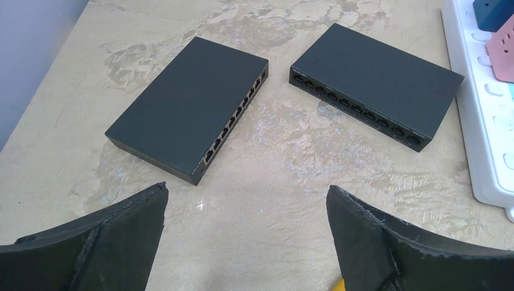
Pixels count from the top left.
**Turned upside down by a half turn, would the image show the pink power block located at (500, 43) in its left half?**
yes

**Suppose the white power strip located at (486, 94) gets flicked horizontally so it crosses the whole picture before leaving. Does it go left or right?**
left

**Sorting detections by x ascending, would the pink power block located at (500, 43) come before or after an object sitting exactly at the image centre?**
after

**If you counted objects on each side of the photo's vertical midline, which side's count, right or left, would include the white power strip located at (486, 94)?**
right

